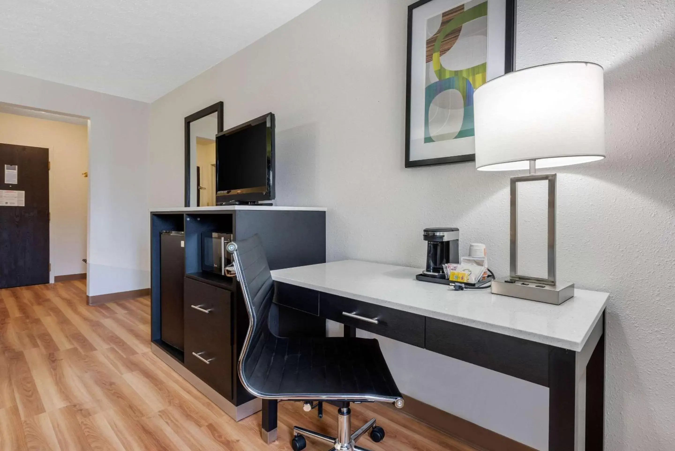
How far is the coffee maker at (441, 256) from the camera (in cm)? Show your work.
Opposite edges: (441, 227), (441, 278)
Physical span ≈ 20.5 cm
Span in the image = 278 - 227 = 51 px
Focal length ≈ 350 px
Distance = focal length * physical span / span in the image = 350 * 20.5 / 51 = 140.7 cm
